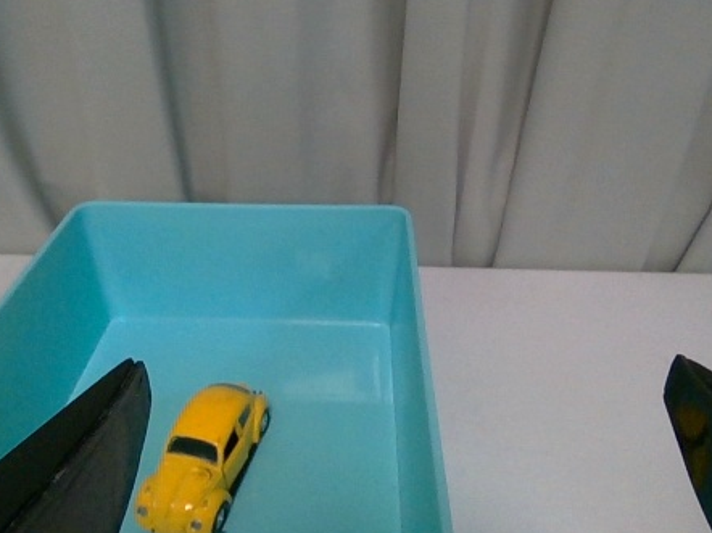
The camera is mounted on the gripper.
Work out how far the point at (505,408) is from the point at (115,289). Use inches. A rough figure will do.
It comes to 11 inches.
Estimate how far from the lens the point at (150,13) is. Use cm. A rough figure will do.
Its depth is about 40 centimetres.
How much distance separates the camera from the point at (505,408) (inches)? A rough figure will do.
Depth: 17 inches.
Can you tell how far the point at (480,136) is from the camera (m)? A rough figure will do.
It's about 0.45 metres away.
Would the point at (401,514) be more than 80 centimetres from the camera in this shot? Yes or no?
No.
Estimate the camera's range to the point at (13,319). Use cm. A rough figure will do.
Close to 35 centimetres.
